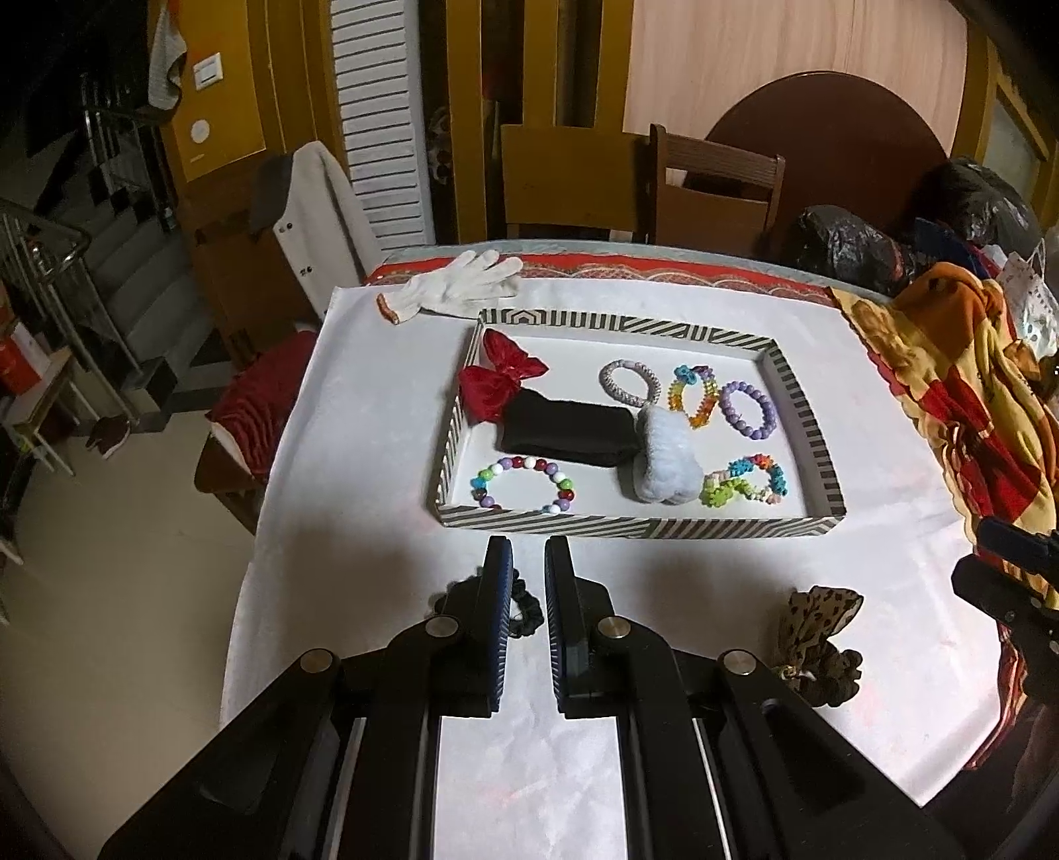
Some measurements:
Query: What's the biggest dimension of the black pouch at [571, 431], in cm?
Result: 10.9cm
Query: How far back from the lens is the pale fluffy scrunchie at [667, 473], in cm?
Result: 28.2cm
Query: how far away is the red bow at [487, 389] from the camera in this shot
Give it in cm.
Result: 33.7cm
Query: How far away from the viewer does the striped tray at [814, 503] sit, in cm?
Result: 30.1cm
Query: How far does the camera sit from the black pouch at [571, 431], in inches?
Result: 12.4in
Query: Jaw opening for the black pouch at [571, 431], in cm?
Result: 4.8cm
